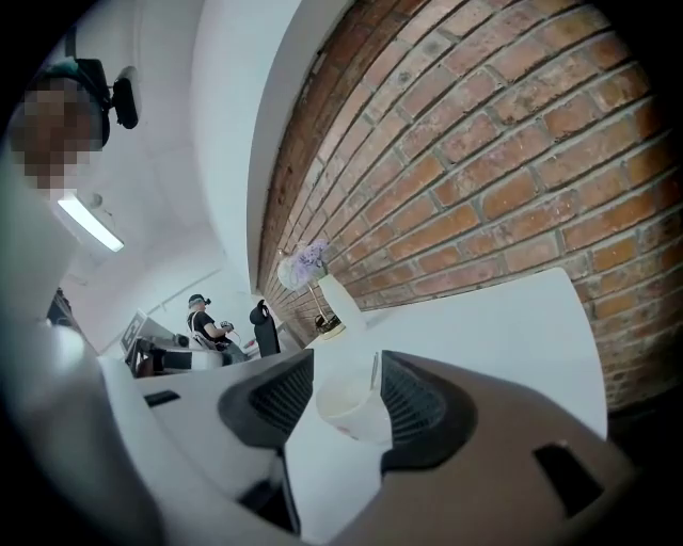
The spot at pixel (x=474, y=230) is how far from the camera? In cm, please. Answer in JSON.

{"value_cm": 25.8}

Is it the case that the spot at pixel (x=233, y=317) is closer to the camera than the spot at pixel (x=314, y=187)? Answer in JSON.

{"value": false}

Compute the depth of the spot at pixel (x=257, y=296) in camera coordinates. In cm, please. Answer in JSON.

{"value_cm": 263.1}

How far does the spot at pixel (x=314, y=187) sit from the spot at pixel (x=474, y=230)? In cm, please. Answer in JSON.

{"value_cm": 47.8}

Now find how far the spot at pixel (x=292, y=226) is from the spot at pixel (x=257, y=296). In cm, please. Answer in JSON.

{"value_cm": 237.6}

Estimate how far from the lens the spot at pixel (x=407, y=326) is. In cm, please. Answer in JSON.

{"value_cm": 37.6}

